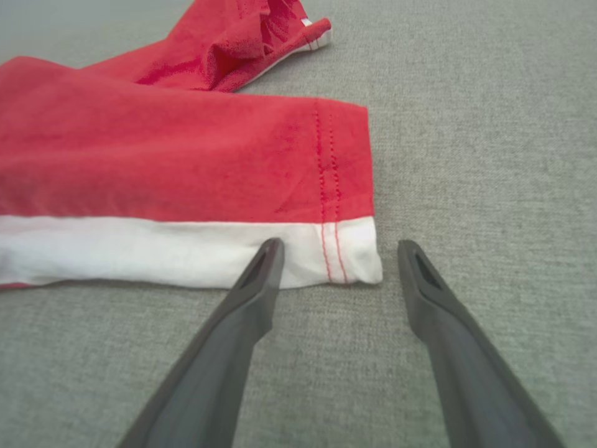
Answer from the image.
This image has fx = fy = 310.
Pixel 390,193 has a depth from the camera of 12 centimeters.
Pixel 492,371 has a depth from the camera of 6 centimeters.
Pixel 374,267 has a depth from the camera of 10 centimeters.
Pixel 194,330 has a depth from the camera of 11 centimeters.
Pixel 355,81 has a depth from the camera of 16 centimeters.
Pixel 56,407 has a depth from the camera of 10 centimeters.
